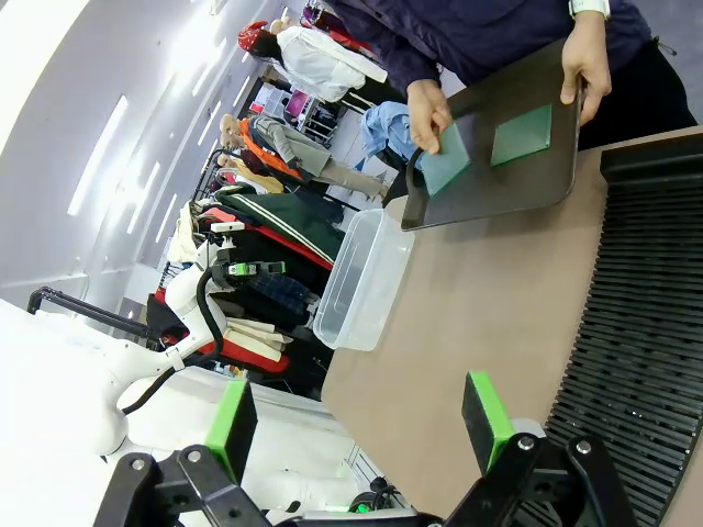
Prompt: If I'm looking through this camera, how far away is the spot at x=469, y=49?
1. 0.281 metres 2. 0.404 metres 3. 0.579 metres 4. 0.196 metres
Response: 3

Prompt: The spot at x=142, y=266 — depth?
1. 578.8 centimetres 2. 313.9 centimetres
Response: 1

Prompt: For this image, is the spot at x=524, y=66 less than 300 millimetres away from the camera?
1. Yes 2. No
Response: 2

